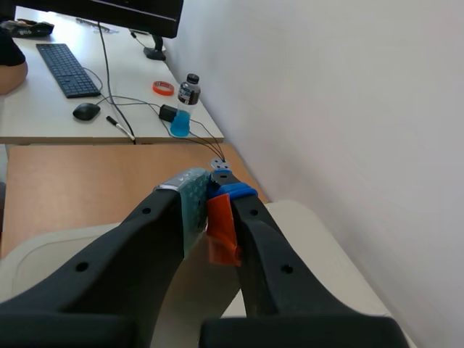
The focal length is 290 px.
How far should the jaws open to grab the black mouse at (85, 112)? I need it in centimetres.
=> 7.4
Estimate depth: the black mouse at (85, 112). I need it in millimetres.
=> 899
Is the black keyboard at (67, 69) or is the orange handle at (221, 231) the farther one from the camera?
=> black keyboard
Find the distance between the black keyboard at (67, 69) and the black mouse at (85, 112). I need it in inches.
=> 11.8
